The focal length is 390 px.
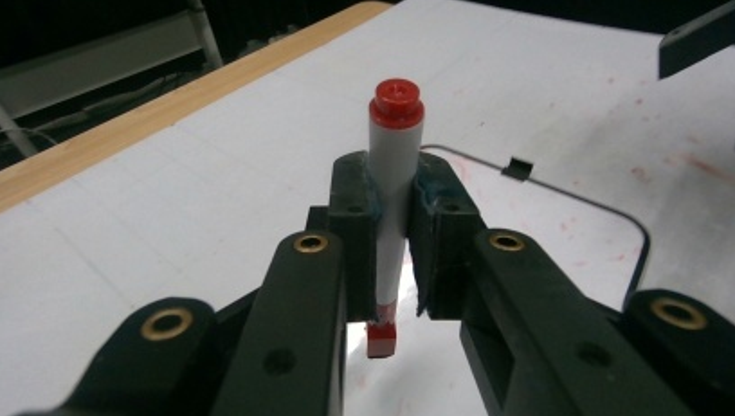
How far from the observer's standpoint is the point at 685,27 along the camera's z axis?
8.00 inches

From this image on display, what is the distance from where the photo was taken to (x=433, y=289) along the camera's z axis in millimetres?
87

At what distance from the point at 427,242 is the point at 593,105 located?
0.32 metres

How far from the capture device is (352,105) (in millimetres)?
356

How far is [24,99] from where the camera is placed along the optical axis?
1.26 meters

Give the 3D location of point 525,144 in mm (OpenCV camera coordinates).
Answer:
(121, -48, 299)

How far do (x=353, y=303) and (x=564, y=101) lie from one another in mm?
329

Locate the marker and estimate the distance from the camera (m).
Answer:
(393,202), 0.098 m

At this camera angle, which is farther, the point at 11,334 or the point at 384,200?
the point at 11,334

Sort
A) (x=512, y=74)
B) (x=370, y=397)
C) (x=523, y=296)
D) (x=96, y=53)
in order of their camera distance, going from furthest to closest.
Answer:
(x=96, y=53) > (x=512, y=74) > (x=370, y=397) > (x=523, y=296)

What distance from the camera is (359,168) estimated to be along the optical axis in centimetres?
10.2

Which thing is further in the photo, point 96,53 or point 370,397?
point 96,53

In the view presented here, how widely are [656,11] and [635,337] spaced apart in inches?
21.75

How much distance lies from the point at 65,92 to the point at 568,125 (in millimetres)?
1625

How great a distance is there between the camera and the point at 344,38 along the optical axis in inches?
18.42

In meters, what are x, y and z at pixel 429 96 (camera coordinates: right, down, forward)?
(0.057, -0.102, 0.359)

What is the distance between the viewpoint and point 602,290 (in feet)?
0.66

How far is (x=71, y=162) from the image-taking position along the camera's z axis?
34.5 centimetres
